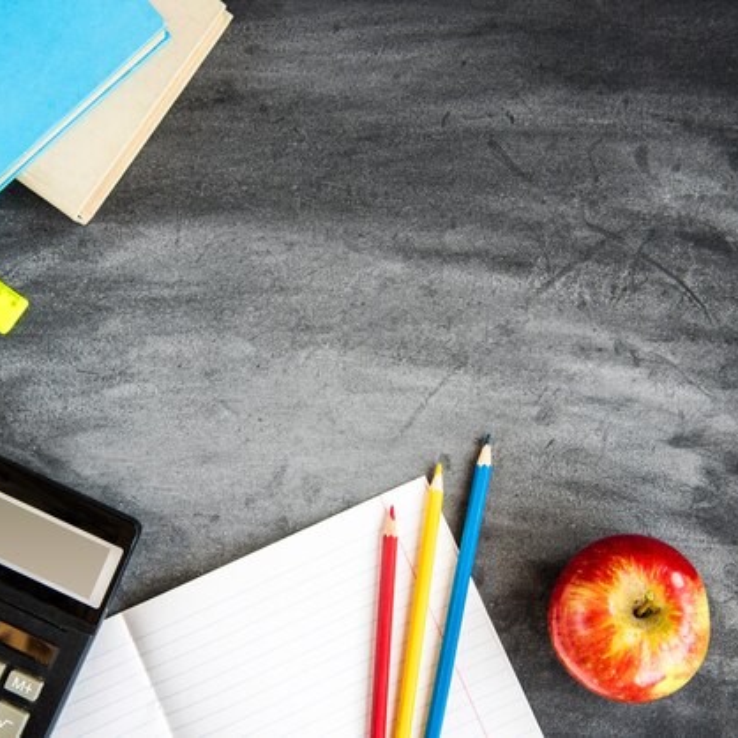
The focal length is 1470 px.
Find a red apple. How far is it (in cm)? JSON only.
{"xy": [629, 618], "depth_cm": 66.7}
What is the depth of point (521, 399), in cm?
70.9
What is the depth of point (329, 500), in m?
0.703
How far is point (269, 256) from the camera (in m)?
0.705
